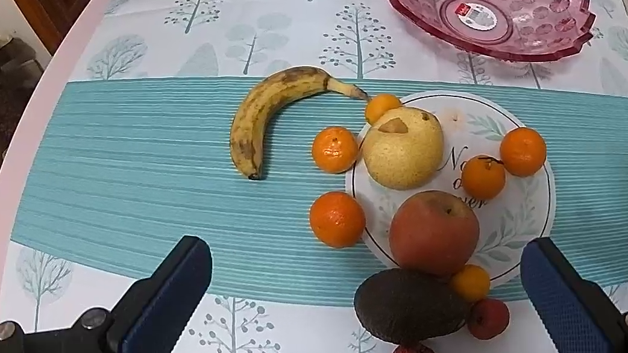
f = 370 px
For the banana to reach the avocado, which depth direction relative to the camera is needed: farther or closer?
Closer
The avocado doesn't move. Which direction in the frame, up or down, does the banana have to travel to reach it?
Down
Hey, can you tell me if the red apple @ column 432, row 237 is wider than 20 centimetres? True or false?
False
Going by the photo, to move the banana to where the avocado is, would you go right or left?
Right
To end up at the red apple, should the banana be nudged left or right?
Right
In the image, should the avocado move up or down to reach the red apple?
Up
